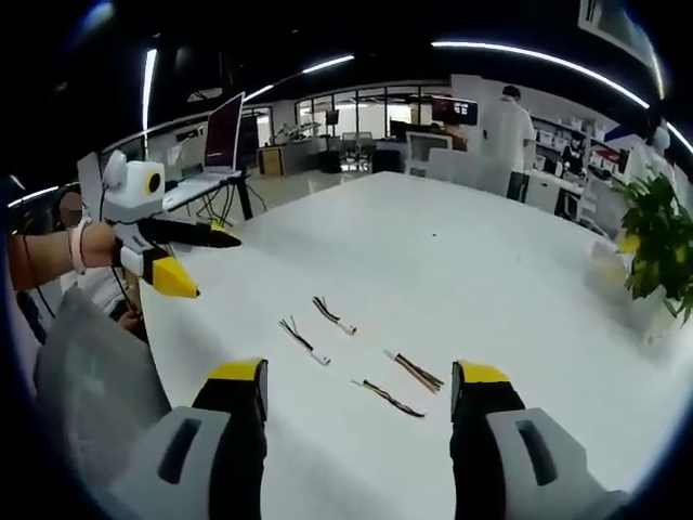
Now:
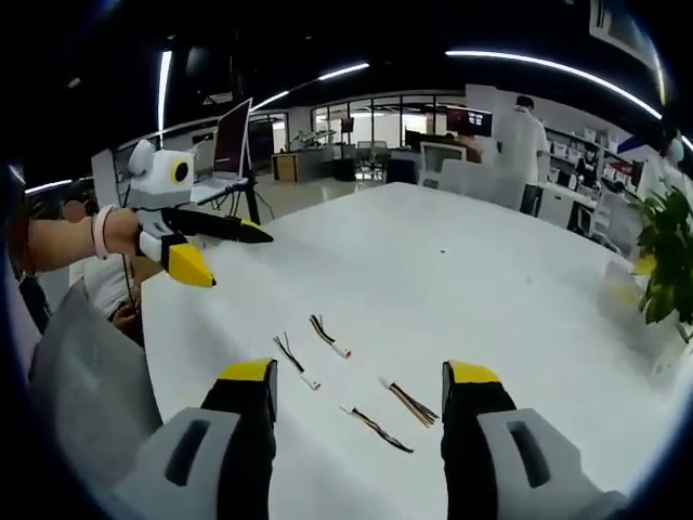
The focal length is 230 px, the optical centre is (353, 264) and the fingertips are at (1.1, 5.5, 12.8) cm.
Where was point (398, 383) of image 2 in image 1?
[403, 354]
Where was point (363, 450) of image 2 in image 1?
[374, 419]
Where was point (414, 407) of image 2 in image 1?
[421, 376]
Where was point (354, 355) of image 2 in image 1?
[359, 331]
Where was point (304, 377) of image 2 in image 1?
[314, 354]
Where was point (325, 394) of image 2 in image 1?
[335, 369]
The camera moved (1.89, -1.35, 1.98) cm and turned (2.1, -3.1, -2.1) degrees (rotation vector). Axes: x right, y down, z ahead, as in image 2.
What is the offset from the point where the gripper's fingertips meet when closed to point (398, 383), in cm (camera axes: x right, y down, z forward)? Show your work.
Same point in image 1: (403, 354)
Lens distortion: too large to triangulate
Depth ≈ 23.6 cm
Right of the camera ≈ 5.2 cm
Down from the camera ≈ 13.7 cm
From the fingertips = (right, down, depth) - fingertips = (5.2, 13.7, 23.6) - (1.1, 5.5, 12.8) = (4.1, 8.2, 10.8) cm
Between the fingers? no
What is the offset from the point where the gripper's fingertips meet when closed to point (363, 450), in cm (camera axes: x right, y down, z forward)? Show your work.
Same point in image 1: (374, 419)
Lens distortion: too large to triangulate
Depth ≈ 16.9 cm
Right of the camera ≈ 0.9 cm
Down from the camera ≈ 18.0 cm
From the fingertips = (right, down, depth) - fingertips = (0.9, 18.0, 16.9) - (1.1, 5.5, 12.8) = (-0.2, 12.5, 4.1) cm
Between the fingers? no
